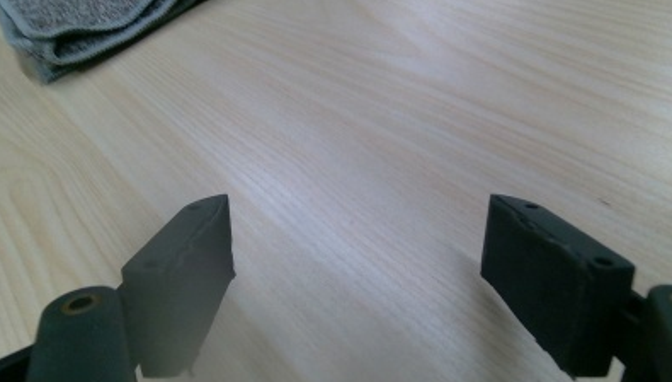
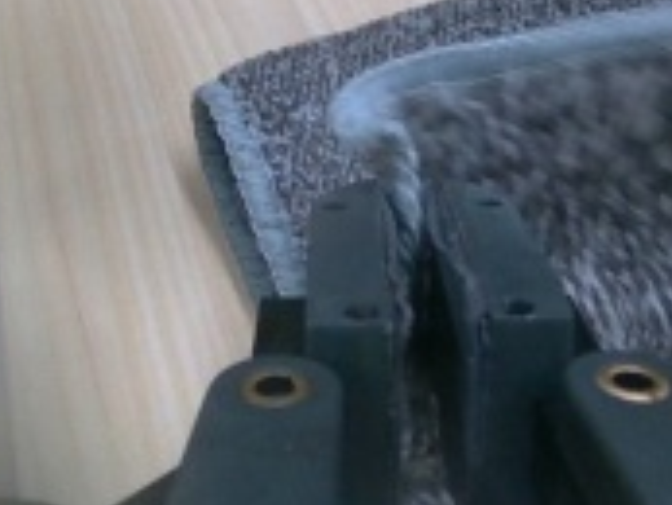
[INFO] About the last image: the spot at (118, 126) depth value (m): 0.194
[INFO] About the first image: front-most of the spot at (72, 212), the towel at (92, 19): spot at (72, 212)
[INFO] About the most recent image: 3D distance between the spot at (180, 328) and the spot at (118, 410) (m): 0.019
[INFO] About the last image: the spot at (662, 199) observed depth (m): 0.136
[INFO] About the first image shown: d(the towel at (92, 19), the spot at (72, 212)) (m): 0.118
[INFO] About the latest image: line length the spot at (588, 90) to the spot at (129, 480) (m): 0.103
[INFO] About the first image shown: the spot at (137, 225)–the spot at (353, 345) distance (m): 0.092
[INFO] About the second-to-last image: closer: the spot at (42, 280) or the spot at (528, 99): spot at (42, 280)
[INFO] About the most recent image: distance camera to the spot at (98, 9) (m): 0.220
